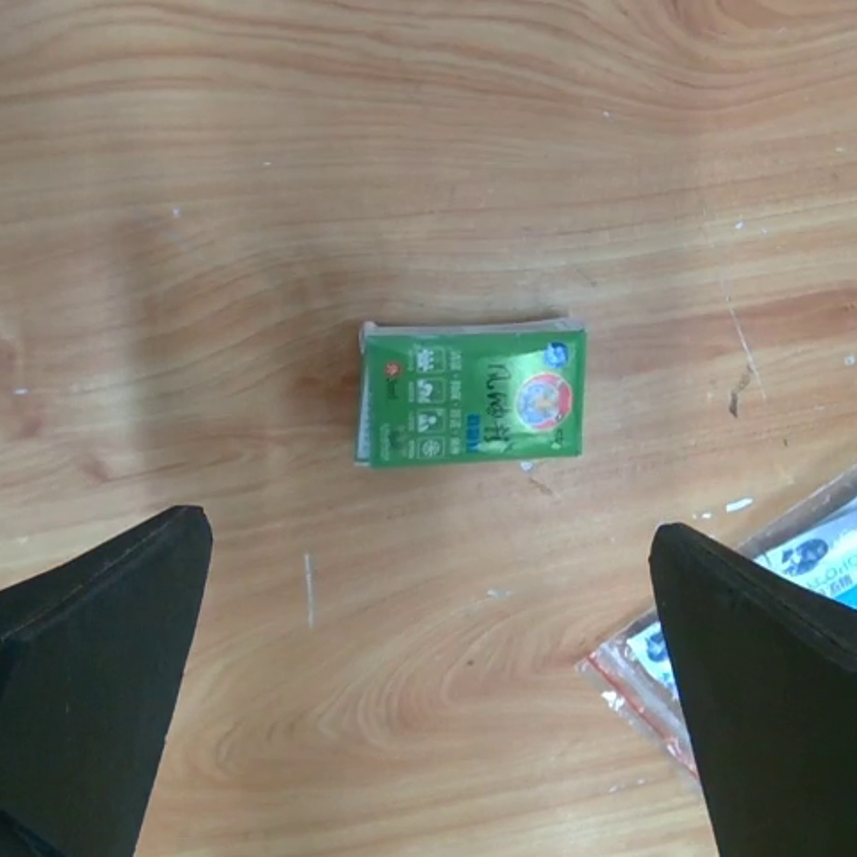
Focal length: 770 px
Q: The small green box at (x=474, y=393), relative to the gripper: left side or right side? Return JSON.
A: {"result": "right"}
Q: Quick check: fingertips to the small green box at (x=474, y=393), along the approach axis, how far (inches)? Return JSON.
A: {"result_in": 2.0}
